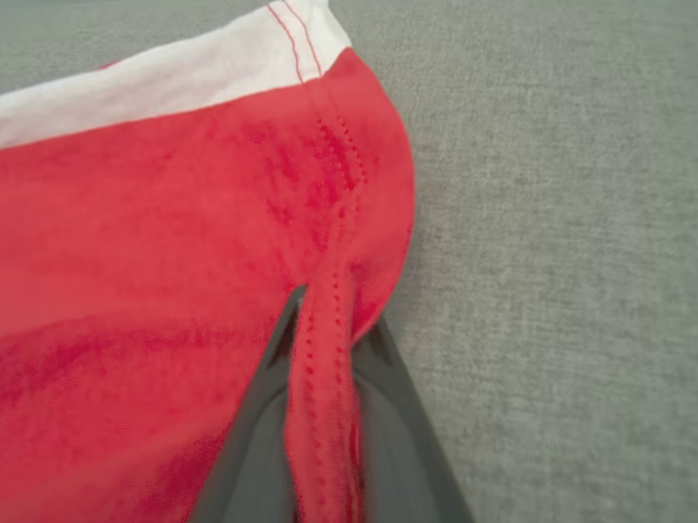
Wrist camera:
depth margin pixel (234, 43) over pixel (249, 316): 0.05 m
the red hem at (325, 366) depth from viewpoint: 0.07 m
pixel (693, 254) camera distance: 0.10 m
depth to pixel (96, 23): 0.21 m
